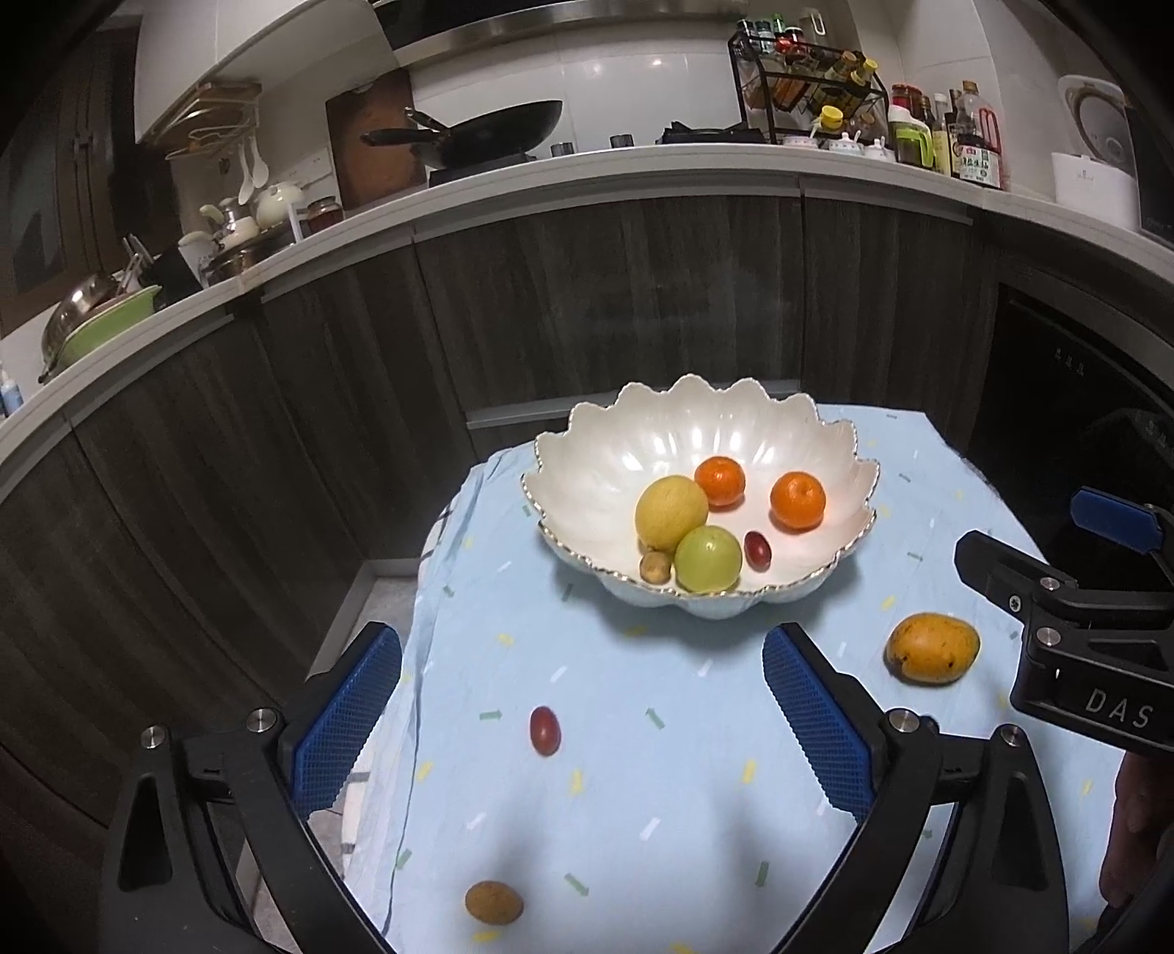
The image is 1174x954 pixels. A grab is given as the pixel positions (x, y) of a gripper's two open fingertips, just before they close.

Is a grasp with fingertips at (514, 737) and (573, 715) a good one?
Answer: Yes

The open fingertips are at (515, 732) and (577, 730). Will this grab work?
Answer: Yes

